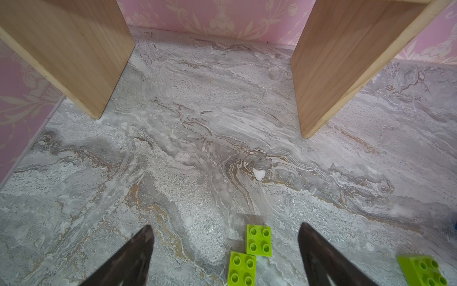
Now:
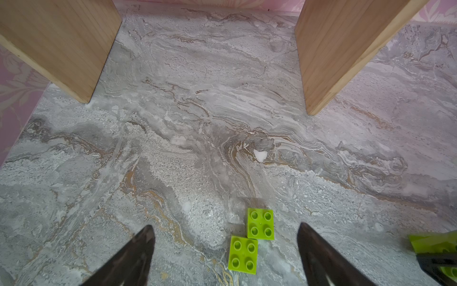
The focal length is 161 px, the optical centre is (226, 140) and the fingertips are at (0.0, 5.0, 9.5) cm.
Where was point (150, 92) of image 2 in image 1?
[158, 111]
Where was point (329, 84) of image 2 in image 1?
[321, 112]
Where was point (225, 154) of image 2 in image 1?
[226, 171]
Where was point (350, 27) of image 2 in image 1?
[338, 66]
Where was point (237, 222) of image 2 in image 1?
[236, 238]
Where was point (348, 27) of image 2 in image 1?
[336, 65]
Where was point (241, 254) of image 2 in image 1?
[240, 270]
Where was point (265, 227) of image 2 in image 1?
[264, 243]
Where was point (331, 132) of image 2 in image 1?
[324, 155]
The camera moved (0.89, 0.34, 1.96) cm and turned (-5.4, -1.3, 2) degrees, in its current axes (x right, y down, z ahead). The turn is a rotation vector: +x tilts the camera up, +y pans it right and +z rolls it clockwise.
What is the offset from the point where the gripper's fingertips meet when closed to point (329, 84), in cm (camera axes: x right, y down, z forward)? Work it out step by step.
Match in image 1: (321, 112)
Lens distortion: small
With the camera's turn undone = (321, 112) rotated by (5.4, 1.3, -2) degrees = (327, 92)
Shift in y = 92 - 84 = 8 px, too small to triangulate
Estimated depth ≈ 21.7 cm
Right of the camera ≈ 13.9 cm
Down from the camera ≈ -7.0 cm
Offset = (right, down, depth) - fingertips = (13.9, -7.0, 21.7) - (0.0, 5.0, 9.5) = (13.9, -12.0, 12.2) cm
Would closing now pinch that exact spot? no
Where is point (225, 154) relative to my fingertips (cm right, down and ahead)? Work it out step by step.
Match in image 1: (226, 171)
Lens distortion: small
With the camera's turn undone = (226, 171) rotated by (5.4, 1.3, -2) degrees = (230, 155)
Shift in x = 230 - 225 = 5 px, too small to triangulate
Estimated depth ≈ 24.7 cm
Right of the camera ≈ -0.2 cm
Down from the camera ≈ 2.0 cm
Offset = (right, down, depth) - fingertips = (-0.2, 2.0, 24.7) - (0.0, 5.0, 9.5) = (-0.2, -3.0, 15.2) cm
Would closing now pinch that exact spot? no
